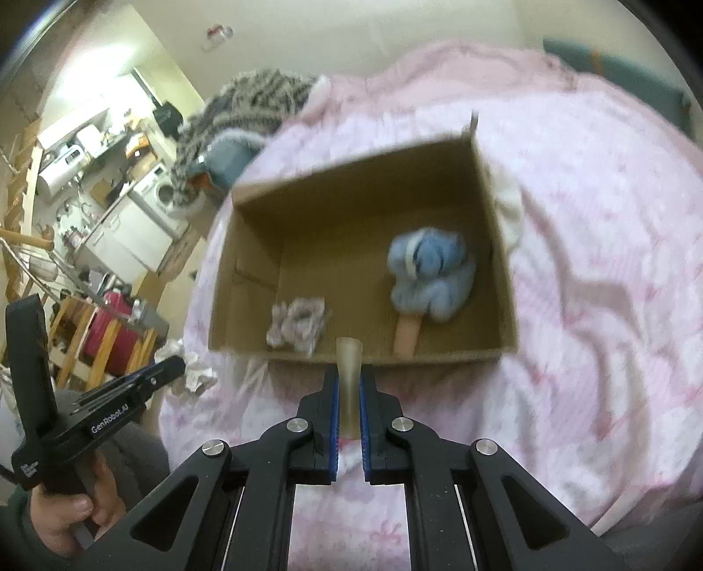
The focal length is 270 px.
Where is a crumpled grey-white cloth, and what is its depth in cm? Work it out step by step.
Location: (299, 323)
Edges: (291, 346), (304, 298)
Apparent span = √((304 - 291)² + (346 - 298)²) = 50 px
True span ≈ 6.1 cm
Distance from the camera = focal length × true span / apparent span = 270 × 6.1 / 50 = 32.9 cm
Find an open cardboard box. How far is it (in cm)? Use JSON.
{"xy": [352, 167], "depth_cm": 24.3}
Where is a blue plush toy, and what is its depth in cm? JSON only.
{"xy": [429, 275], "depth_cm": 22.6}
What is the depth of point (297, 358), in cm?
20.8
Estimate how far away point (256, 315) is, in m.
0.328
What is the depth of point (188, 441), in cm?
29.6
